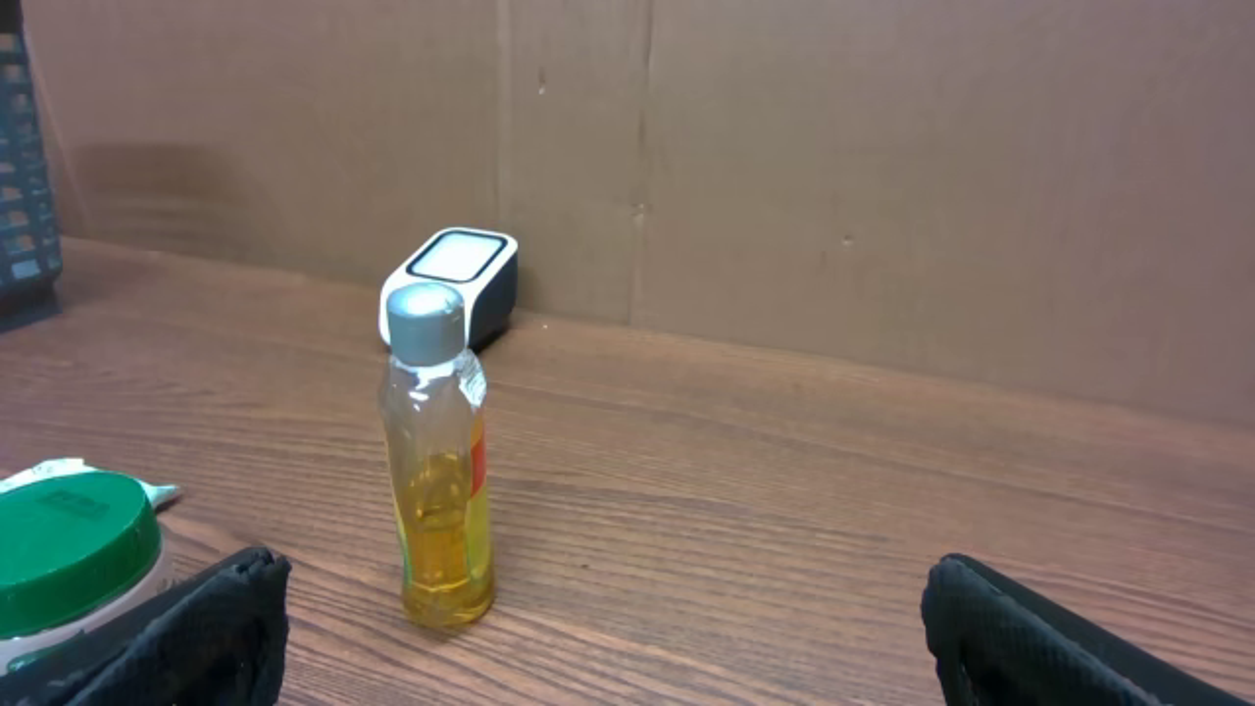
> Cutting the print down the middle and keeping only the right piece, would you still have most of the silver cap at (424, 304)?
no
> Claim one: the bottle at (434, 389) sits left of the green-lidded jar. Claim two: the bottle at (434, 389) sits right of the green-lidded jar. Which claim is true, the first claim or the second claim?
the second claim
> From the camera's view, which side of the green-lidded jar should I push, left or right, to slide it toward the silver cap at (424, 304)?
left
